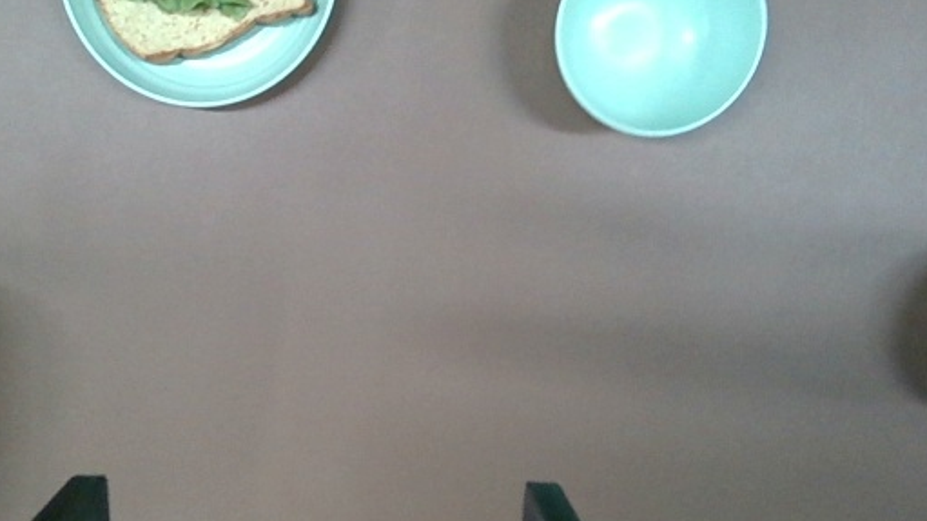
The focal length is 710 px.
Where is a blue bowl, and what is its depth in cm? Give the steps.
Pixel: (659, 39)
Edges: (556, 28), (766, 28)
Apparent size = 766 - 556 = 210 px
True size ≈ 13.7 cm
Distance from the camera = focal length × true size / apparent size = 710 × 13.7 / 210 = 46.3 cm
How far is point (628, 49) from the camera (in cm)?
50.3
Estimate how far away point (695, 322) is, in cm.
54.0
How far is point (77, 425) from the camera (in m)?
0.579
